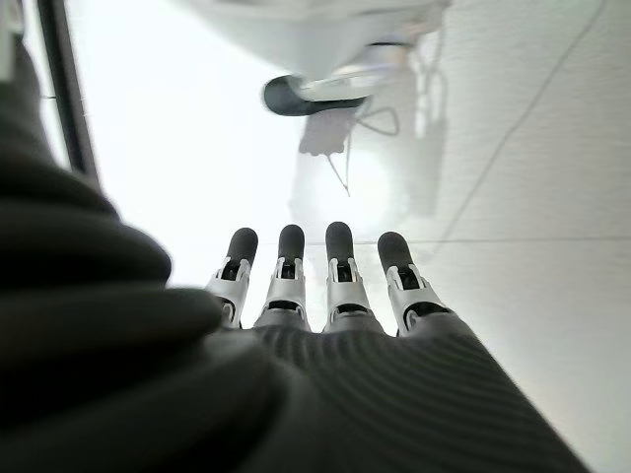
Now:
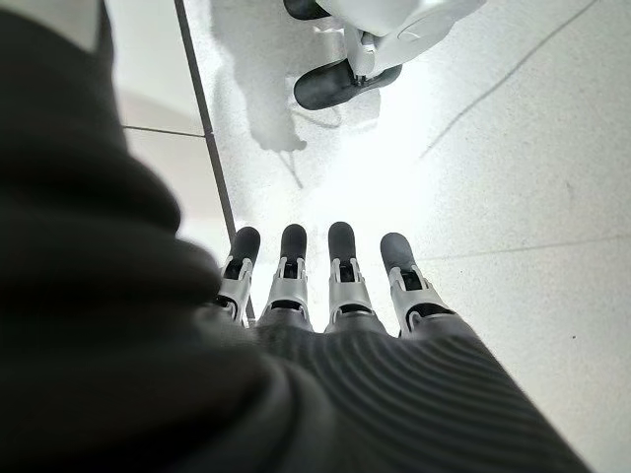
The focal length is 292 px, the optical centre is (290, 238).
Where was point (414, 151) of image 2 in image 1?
[275, 133]
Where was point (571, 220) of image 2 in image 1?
[414, 214]
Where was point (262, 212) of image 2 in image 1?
[138, 176]
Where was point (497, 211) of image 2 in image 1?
[347, 199]
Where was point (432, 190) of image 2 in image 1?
[290, 172]
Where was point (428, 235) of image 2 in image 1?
[286, 215]
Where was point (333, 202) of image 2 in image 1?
[203, 174]
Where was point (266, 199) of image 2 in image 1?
[142, 164]
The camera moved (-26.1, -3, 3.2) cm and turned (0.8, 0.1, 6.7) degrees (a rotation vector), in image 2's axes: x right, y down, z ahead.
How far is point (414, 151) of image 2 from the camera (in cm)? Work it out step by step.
In image 1: (275, 133)
Lens distortion: small
Corrected for the turn = (275, 133) rotated by (-0.8, -0.1, -6.7) degrees = (263, 140)
Disparity in x = 263 - 414 = -151 px
Pixels from centre = 263 - 290 = -27 px
Depth = (focal length × move right - pixels from centre × move ahead) / disparity = (292 × (-26.1) - (-27) × 3.2) / (-151) = (-7621.2 - (-86.4)) / (-151) = -7534.8 / (-151) = 49.9 cm
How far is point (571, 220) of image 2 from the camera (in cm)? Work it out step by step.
In image 1: (414, 214)
Lens distortion: small
Corrected for the turn = (414, 214) rotated by (-0.8, -0.1, -6.7) degrees = (410, 204)
Disparity in x = 410 - 571 = -161 px
Pixels from centre = 410 - 290 = 120 px
Depth = (focal length × move right - pixels from centre × move ahead) / disparity = (292 × (-26.1) - 120 × 3.2) / (-161) = (-7621.2 - 384) / (-161) = -8005.2 / (-161) = 49.7 cm
